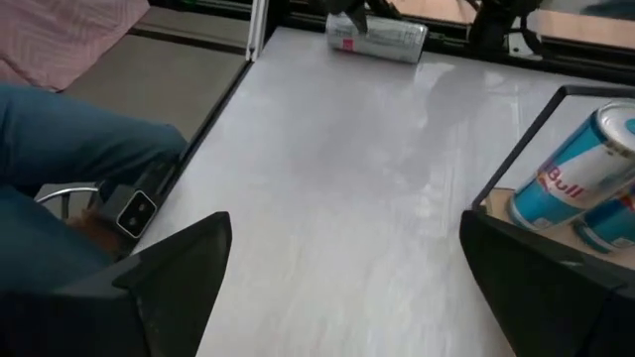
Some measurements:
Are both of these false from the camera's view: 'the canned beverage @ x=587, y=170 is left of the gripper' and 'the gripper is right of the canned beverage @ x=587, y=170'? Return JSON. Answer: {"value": "yes"}
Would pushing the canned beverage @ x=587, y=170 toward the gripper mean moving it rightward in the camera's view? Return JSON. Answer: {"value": "no"}
